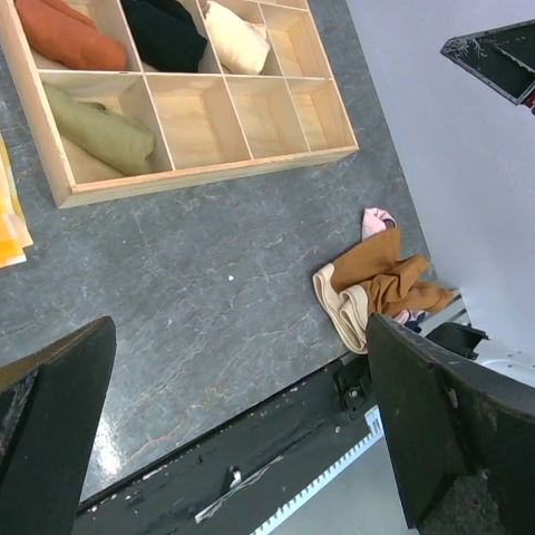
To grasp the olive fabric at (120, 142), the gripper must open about 4.6 cm.
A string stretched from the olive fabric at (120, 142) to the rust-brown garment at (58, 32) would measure 11.5 cm.
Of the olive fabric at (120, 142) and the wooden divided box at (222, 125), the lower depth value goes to the olive fabric.
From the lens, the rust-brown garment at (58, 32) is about 41.1 cm away.
